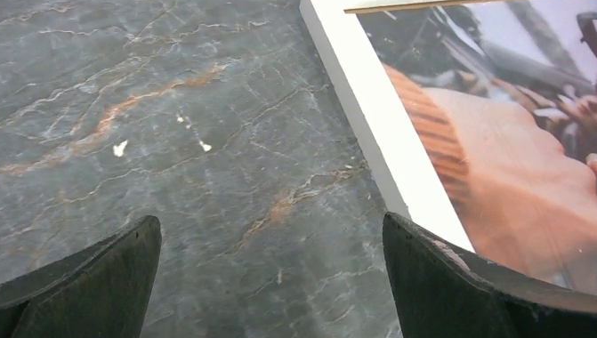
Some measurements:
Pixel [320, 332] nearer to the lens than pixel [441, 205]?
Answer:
yes
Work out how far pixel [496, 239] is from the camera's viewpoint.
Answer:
About 0.218 m.
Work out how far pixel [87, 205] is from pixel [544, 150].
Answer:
About 0.277 m.
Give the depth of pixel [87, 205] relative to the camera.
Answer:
It's 0.192 m away.
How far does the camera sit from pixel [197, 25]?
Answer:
I'd say 0.263 m.
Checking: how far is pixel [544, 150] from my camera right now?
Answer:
Somewhere near 0.256 m.
